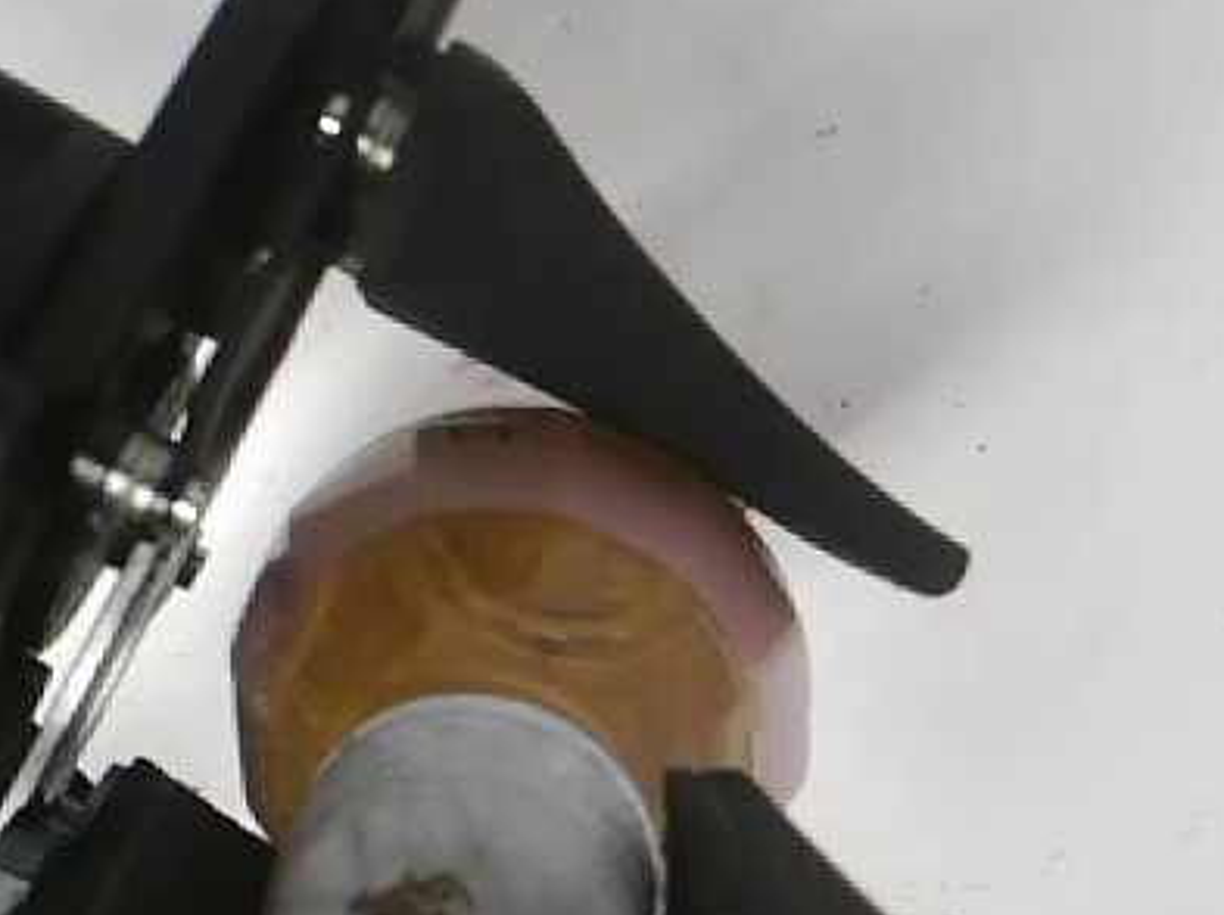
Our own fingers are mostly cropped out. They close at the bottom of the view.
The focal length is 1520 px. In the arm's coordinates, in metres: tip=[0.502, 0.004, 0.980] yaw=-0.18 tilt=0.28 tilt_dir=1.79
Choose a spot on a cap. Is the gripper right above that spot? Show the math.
Cap: pixel (462, 913)
Going straight down, the gripper lands at: (435, 895)
Offset right in the picture ≈ 0.003 m
Offset up in the picture ≈ 0.003 m
Picture right, in the arm's axes = (cos(yaw), sin(yaw)) = (cos(-0.18), sin(-0.18)) = (0.984, -0.179)
Picture up, in the arm's axes = (-sin(yaw), cos(yaw)) = (0.179, 0.984)
Move = offset right * picture right + offset up * picture up = 0.003 * (0.984, -0.179) + 0.003 * (0.179, 0.984) = (0.003, 0.002) m
Goal = tip + move = (0.502, 0.004) + (0.003, 0.002) = (0.505, 0.006) m
Distance to move = sqrt(0.003^2 + 0.002^2) = 0.004 m
Lined up (within 0.02 m)? 0.004 < 0.02, so yes
